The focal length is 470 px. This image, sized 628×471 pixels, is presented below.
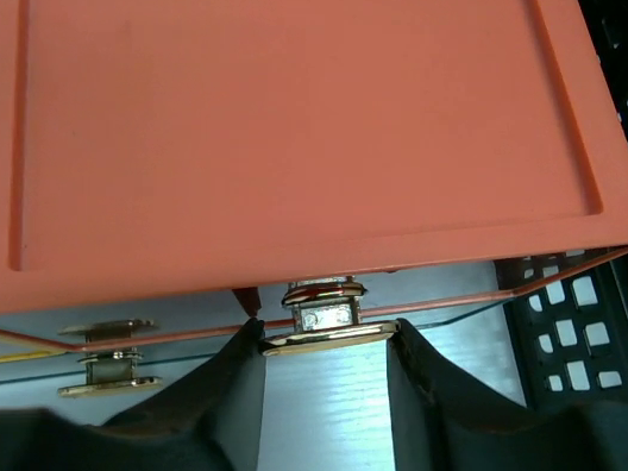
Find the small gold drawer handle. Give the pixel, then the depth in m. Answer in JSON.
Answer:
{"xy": [325, 318], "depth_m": 0.121}

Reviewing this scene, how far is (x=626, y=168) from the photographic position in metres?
0.116

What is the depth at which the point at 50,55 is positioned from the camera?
0.113 metres

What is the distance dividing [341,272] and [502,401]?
41mm

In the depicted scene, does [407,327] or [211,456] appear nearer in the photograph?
[211,456]

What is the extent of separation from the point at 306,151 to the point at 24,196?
0.203ft

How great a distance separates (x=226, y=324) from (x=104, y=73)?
0.263 feet

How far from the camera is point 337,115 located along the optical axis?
115 mm

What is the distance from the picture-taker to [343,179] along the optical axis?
0.359 ft

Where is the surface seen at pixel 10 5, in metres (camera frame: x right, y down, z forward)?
(-0.072, -0.054, 0.115)

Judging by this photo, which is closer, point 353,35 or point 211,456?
point 211,456

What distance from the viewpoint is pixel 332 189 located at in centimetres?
10.8

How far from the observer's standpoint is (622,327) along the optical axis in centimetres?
17.8

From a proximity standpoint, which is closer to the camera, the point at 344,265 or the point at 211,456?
the point at 211,456

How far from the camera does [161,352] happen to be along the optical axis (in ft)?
0.699

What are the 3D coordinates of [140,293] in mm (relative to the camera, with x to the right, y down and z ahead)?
(-36, 12, 97)

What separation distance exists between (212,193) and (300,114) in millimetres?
29

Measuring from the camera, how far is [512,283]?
15.1 cm
